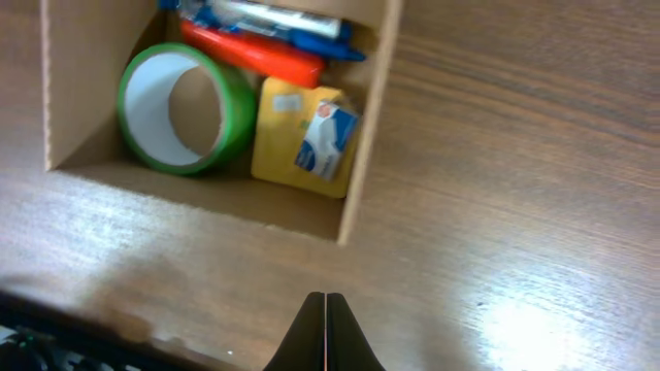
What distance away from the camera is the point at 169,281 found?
0.333 metres

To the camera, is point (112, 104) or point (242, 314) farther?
point (242, 314)

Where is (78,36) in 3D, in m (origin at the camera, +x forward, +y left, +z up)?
(0.202, 0.152, 0.091)

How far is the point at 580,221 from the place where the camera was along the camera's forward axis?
0.251 meters

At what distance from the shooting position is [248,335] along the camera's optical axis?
12.99 inches

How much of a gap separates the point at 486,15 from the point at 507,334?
0.254m

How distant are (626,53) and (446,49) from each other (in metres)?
0.116

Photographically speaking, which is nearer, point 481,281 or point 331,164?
point 331,164

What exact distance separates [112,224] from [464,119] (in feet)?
1.107

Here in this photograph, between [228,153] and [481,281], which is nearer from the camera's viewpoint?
[228,153]

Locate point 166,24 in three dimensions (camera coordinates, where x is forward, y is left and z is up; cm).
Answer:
(27.1, 13.1, 13.1)

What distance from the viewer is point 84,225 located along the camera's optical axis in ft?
1.104

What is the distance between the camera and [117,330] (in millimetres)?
360

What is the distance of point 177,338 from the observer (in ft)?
1.138

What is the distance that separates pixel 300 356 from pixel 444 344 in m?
0.280

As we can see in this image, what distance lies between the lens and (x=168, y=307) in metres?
0.340

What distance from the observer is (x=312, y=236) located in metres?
0.187

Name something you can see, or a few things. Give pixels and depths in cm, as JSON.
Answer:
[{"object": "box wall", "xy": [366, 134], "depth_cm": 16.6}]
